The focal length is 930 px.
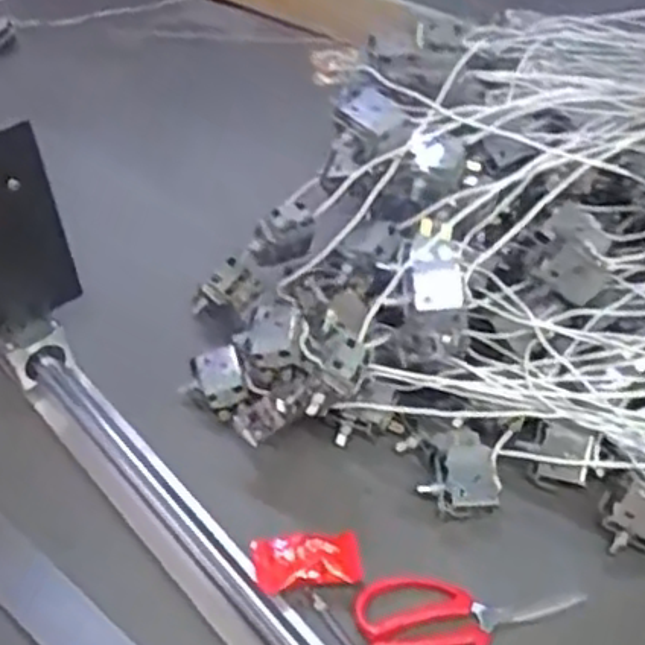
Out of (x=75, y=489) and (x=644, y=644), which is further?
(x=75, y=489)

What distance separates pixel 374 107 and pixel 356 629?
35.4 centimetres

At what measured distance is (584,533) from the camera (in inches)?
23.64

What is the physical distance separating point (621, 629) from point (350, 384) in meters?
0.226

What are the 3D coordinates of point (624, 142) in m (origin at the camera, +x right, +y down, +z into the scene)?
(0.220, -0.130, 0.672)

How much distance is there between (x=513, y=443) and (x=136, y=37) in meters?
0.703

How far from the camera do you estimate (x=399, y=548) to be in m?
0.596

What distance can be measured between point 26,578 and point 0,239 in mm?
228

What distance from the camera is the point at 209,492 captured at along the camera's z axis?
0.639m

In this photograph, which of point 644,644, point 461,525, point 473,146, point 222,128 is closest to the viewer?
point 644,644

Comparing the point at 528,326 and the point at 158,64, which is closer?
the point at 528,326

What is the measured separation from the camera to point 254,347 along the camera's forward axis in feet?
2.127

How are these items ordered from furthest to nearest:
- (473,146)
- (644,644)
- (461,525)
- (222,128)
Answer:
(222,128) > (473,146) > (461,525) > (644,644)

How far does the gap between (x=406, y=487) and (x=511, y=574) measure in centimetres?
9.6

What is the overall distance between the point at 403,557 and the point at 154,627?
16.2 cm

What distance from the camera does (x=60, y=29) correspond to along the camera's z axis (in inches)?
43.69

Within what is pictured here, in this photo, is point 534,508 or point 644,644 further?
point 534,508

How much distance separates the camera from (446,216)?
2.154 feet

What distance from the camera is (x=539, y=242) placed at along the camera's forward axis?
2.086 feet

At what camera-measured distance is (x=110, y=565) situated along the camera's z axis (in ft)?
1.945

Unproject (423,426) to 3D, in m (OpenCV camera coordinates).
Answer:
(0.072, 0.075, 0.652)

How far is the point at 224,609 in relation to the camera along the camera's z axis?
22.12 inches

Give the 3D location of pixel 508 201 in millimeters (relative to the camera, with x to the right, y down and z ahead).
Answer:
(135, -86, 668)
